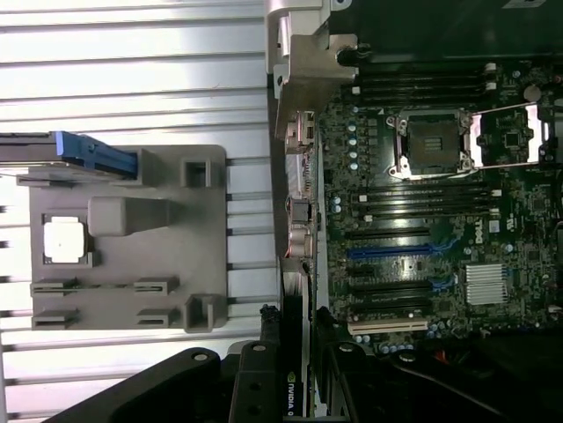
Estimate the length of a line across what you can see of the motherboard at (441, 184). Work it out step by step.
Real span: about 30.6 cm
Opposite edges: (438, 63), (445, 338)
Span in pixels = sqrt((445 - 438)^2 + (338 - 63)^2) = 275 px
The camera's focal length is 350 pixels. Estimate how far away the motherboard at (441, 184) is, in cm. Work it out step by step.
Depth = focal length * real span / span in pixels = 350 * 30.6 / 275 = 38.9 cm
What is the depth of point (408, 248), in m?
0.383
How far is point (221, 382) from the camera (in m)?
0.096
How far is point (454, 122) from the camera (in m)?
0.379
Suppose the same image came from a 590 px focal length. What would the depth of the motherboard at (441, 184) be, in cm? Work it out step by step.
Depth = focal length * real span / span in pixels = 590 * 30.6 / 275 = 65.7 cm
